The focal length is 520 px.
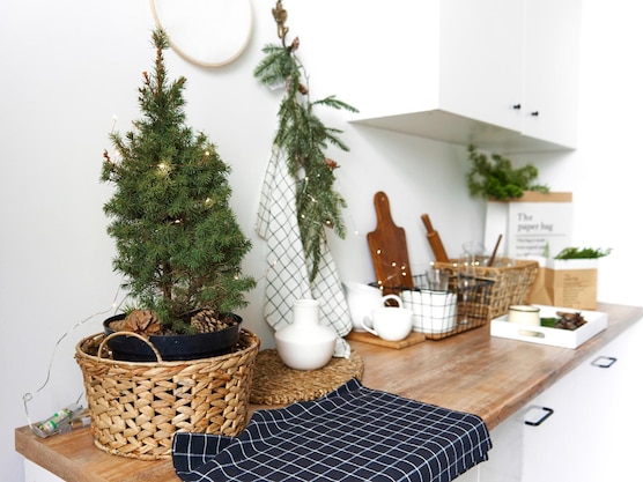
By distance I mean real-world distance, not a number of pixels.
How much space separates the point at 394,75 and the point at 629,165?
118 cm

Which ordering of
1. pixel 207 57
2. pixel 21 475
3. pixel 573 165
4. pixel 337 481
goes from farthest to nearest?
pixel 573 165 → pixel 207 57 → pixel 21 475 → pixel 337 481

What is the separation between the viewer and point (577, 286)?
183 centimetres

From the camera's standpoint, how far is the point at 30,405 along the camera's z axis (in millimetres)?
876

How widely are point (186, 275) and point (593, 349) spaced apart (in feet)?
3.74

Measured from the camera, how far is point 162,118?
2.66 ft

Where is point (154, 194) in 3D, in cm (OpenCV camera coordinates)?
(-24, -7, 76)

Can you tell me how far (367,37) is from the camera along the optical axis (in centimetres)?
145

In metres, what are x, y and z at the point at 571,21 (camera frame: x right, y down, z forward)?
(0.97, -0.85, 2.00)

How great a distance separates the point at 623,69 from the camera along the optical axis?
1993 millimetres

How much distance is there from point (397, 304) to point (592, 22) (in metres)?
1.46

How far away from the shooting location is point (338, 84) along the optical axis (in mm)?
1454

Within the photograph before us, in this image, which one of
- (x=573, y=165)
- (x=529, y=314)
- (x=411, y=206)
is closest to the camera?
(x=529, y=314)

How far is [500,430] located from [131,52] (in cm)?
109

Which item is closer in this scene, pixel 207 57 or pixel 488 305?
pixel 207 57

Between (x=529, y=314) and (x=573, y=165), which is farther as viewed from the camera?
(x=573, y=165)

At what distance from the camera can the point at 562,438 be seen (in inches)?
72.1

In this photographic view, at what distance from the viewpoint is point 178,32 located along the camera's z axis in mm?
1064

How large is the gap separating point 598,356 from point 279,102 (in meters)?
1.46

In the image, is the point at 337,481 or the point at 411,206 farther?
the point at 411,206

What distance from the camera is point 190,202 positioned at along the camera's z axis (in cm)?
77

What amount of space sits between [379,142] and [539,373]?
0.83m

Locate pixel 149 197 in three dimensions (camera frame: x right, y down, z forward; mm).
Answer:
(-251, -64, 761)
